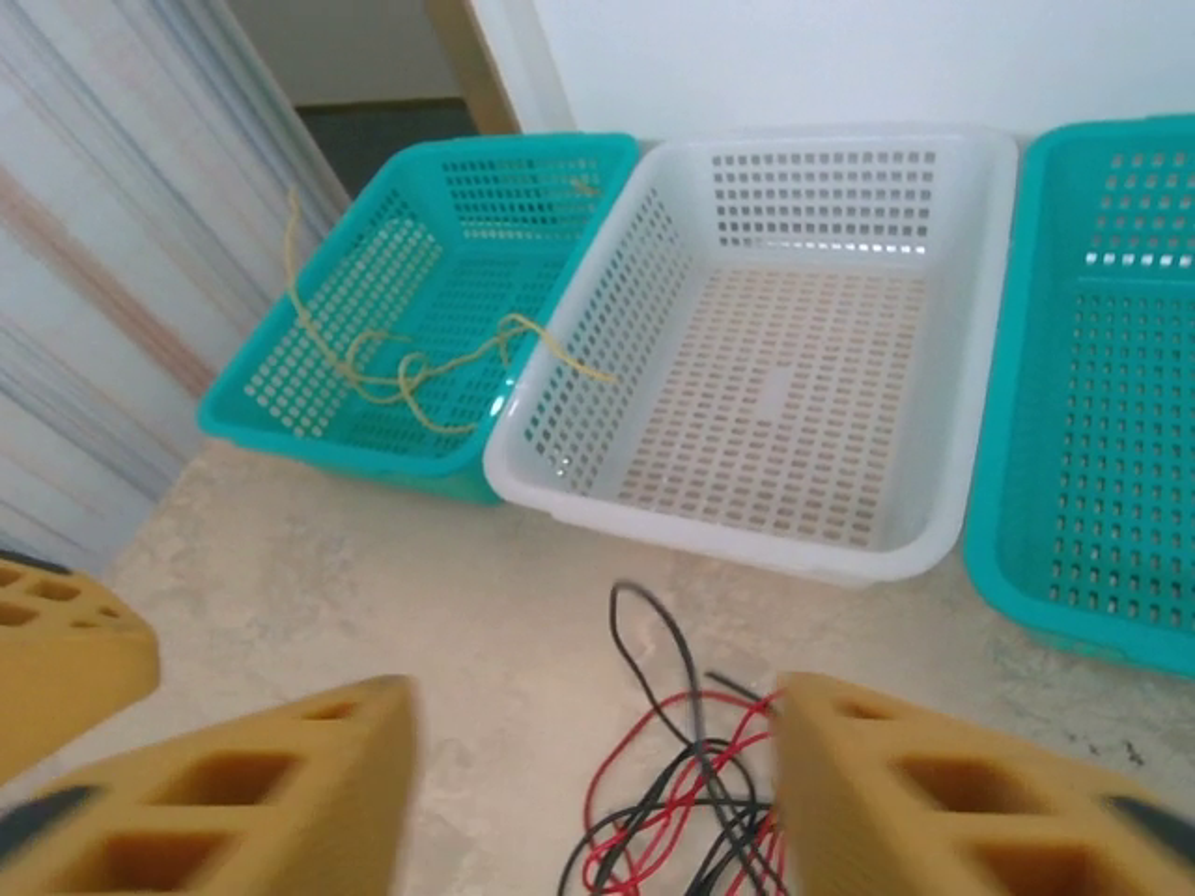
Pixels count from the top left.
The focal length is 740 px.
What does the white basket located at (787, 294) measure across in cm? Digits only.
26.7
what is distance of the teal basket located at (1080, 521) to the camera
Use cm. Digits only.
42.4
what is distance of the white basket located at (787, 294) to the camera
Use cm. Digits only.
58.9
